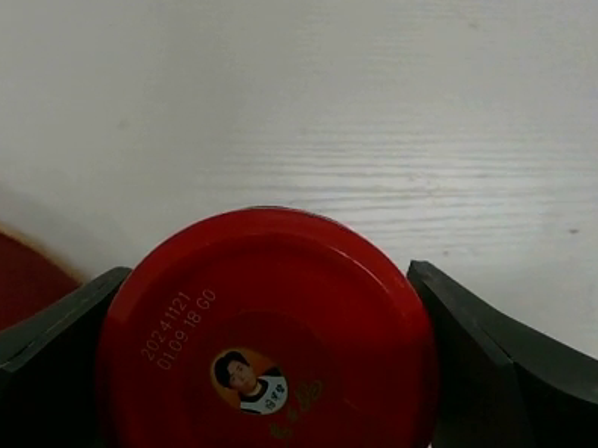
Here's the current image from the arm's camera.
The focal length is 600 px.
- estimated depth of the spot at (574, 173): 11.0 in
- Euclidean the spot at (274, 407)–the spot at (574, 173): 8.8 in
- closer to viewer the spot at (359, 394) vs the spot at (277, 196): the spot at (359, 394)
- nearer of the spot at (492, 67) and the spot at (274, 407): the spot at (274, 407)
